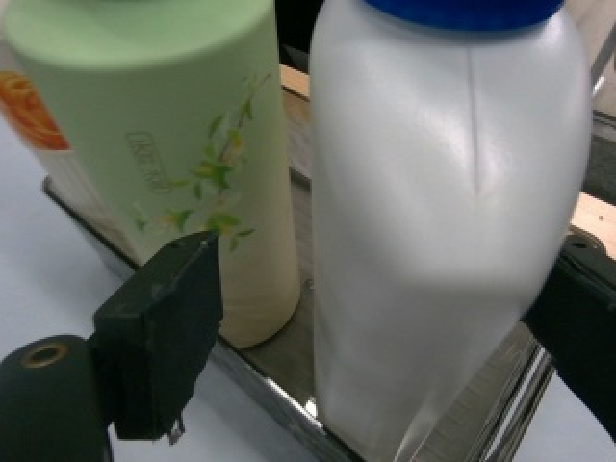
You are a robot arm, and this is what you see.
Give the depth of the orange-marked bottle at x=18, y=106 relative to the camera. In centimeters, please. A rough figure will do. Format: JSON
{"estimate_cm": 17}
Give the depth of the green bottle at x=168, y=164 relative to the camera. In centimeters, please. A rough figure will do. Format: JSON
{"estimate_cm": 13}
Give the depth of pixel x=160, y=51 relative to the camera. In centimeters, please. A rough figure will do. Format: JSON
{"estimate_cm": 11}
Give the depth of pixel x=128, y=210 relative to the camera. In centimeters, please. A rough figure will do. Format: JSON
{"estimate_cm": 15}
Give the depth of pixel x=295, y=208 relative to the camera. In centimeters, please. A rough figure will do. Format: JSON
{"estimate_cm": 32}
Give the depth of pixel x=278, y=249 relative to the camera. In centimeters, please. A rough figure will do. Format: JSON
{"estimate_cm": 20}
